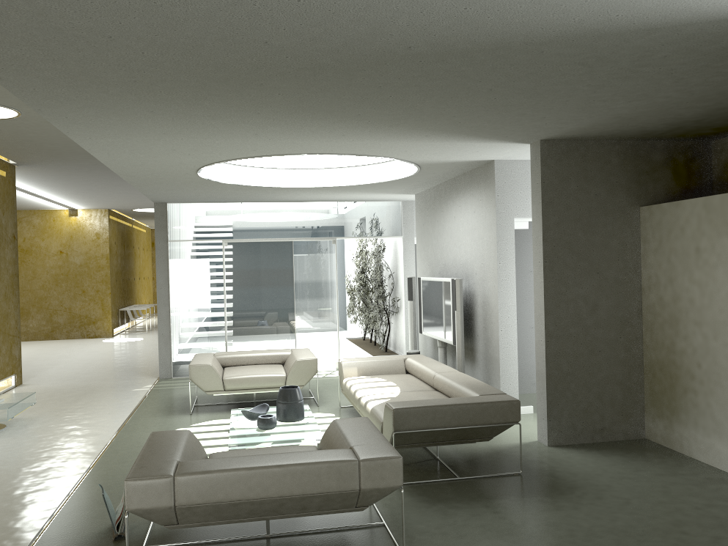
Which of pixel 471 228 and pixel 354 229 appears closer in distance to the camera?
pixel 471 228

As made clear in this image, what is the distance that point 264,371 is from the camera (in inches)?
303

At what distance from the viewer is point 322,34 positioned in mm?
2991

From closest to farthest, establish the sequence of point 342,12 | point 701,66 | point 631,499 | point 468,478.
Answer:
point 342,12
point 701,66
point 631,499
point 468,478

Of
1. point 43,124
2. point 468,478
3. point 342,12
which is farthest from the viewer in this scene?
point 43,124

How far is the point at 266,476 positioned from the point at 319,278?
22.9 ft

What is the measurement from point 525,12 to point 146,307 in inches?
670

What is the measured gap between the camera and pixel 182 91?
3.86 m

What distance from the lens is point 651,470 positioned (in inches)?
198

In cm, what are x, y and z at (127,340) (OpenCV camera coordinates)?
(-577, 164, 1582)

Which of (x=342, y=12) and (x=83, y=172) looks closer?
(x=342, y=12)

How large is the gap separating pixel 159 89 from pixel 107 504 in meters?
2.52

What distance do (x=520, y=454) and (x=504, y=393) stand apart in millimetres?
486

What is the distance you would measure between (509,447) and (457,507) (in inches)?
60.4

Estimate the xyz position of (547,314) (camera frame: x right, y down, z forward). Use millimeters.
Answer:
(1613, 368, 5731)

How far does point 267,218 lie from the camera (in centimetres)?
1025

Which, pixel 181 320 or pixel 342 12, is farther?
pixel 181 320

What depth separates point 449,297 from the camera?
299 inches

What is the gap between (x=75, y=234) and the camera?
1643cm

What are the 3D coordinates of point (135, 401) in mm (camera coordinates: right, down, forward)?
(-2900, 1631, 8253)

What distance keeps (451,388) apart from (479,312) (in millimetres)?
1719

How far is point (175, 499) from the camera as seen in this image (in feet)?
11.1

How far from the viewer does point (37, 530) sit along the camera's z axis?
414 centimetres
